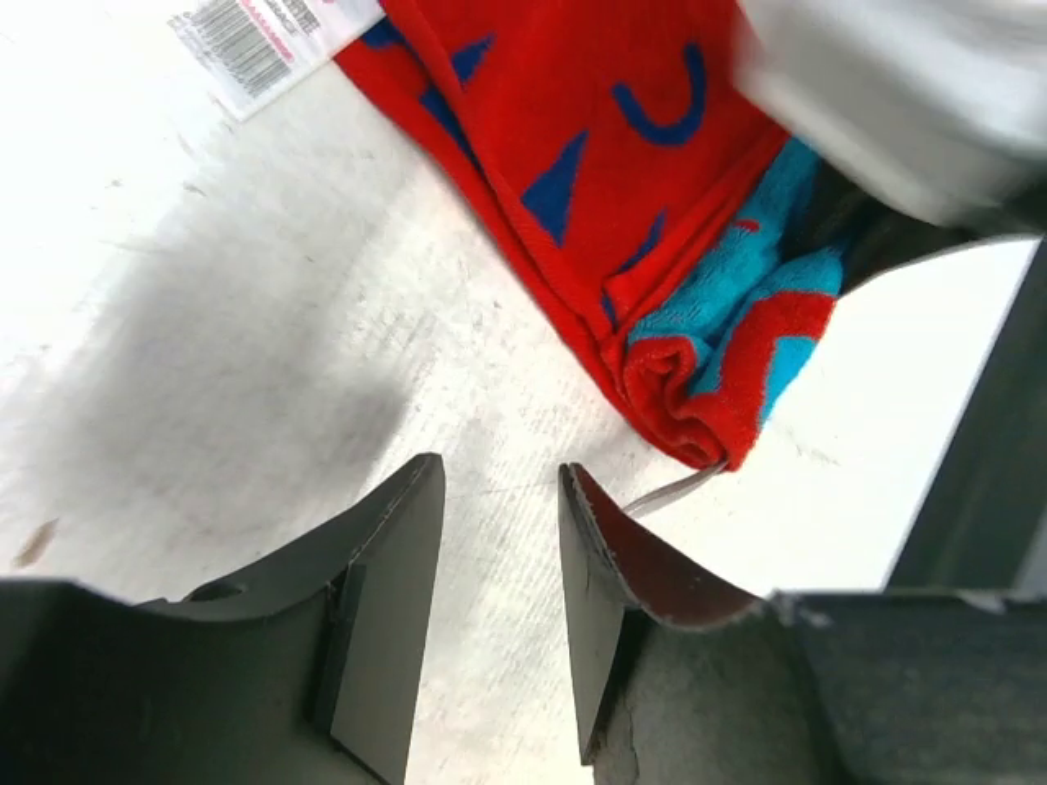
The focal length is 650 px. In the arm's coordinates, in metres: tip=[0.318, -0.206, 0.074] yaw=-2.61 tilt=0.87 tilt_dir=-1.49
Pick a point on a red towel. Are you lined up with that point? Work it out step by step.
Red towel: at (591, 126)
Where the gripper would land, going straight down: (422, 432)
Error right in the image ≈ 0.056 m
Error up in the image ≈ 0.097 m
Image right, in the arm's axes = (cos(yaw), sin(yaw)) = (cos(-2.61), sin(-2.61)) = (-0.862, -0.507)
Image up, in the arm's axes = (-sin(yaw), cos(yaw)) = (0.507, -0.862)
Move = error right * image right + error up * image up = 0.056 * (-0.862, -0.507) + 0.097 * (0.507, -0.862) = (0.001, -0.112) m
New position = tip + move = (0.318, -0.206) + (0.001, -0.112) = (0.319, -0.318) m
Length of the move = sqrt(0.001^2 + (-0.112)^2) = 0.112 m
Lined up (within 0.02 m)? 0.112 >= 0.02, so no
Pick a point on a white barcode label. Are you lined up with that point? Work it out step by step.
White barcode label: at (256, 48)
Where the gripper would land, going straight down: (422, 432)
Error right in the image ≈ -0.044 m
Error up in the image ≈ 0.104 m
Image right, in the arm's axes = (cos(yaw), sin(yaw)) = (cos(-2.61), sin(-2.61)) = (-0.862, -0.507)
Image up, in the arm's axes = (-sin(yaw), cos(yaw)) = (0.507, -0.862)
Move = error right * image right + error up * image up = -0.044 * (-0.862, -0.507) + 0.104 * (0.507, -0.862) = (0.091, -0.067) m
New position = tip + move = (0.318, -0.206) + (0.091, -0.067) = (0.409, -0.273) m
Length of the move = sqrt(0.091^2 + (-0.067)^2) = 0.113 m
Lined up (within 0.02 m)? 0.113 >= 0.02, so no
